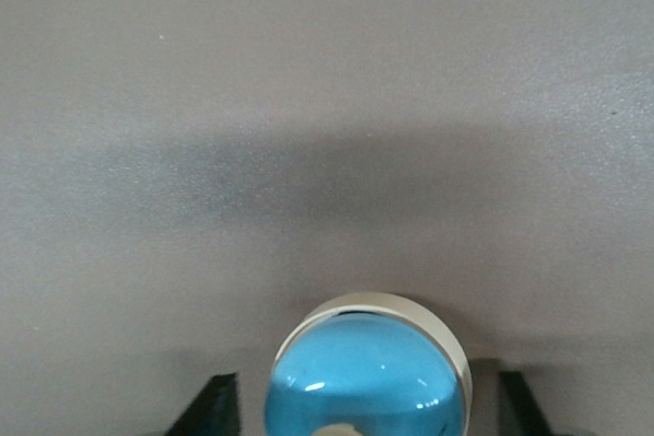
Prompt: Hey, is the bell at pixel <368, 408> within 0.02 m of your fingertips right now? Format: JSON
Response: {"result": false}

